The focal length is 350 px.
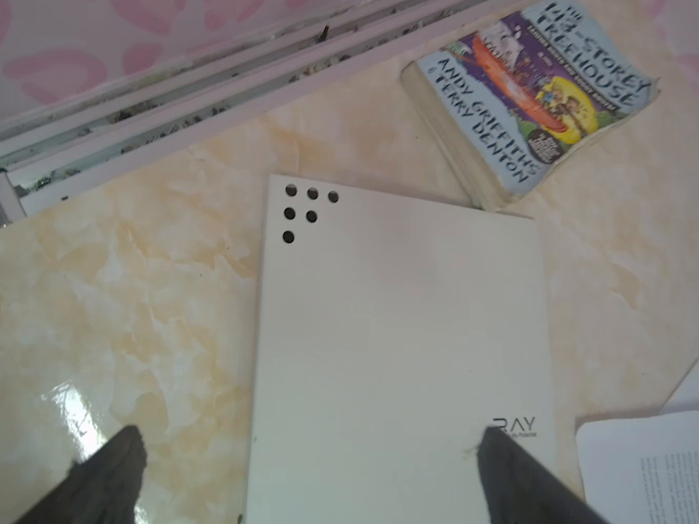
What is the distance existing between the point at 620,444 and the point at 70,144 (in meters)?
0.472

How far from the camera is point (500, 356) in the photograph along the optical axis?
287mm

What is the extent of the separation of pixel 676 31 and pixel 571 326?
14.53 inches

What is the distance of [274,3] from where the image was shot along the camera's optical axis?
0.933ft

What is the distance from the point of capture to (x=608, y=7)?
397mm

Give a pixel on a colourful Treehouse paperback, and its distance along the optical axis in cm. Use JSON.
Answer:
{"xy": [533, 92], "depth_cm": 30.4}

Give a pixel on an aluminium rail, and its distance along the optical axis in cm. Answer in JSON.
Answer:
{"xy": [198, 99], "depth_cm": 25.3}

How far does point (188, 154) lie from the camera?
0.225 meters

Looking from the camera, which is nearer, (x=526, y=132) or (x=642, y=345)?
(x=526, y=132)

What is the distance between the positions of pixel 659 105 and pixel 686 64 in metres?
0.098

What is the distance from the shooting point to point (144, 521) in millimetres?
190

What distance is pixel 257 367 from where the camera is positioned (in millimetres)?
218

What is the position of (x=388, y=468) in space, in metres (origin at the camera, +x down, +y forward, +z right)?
(0.129, 0.244, 0.024)

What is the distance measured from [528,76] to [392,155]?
0.442ft

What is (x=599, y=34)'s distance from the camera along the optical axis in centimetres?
34.4

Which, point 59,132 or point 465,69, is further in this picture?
point 465,69

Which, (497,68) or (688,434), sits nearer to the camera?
(497,68)

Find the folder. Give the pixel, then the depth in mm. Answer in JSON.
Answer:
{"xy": [399, 341], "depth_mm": 260}

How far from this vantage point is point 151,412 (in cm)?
19.8

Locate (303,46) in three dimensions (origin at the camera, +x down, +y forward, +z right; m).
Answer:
(-0.184, 0.308, -0.043)
